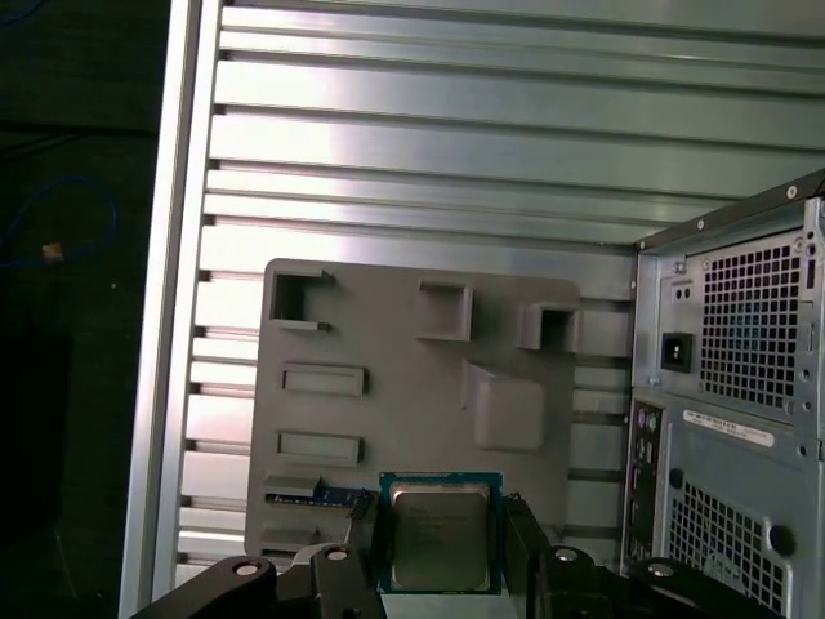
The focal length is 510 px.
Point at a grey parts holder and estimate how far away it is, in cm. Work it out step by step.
Pixel: (419, 379)
Endpoints: (256, 406), (570, 425)
Size in pixels = sqrt((570 - 256)^2 + (425 - 406)^2) = 315 px
Actual size: about 21.7 cm
Distance from the camera = focal length * actual size / size in pixels = 510 * 21.7 / 315 = 35.1 cm
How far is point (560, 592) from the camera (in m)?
0.092
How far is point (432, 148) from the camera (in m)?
0.363
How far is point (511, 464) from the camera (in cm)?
35.0
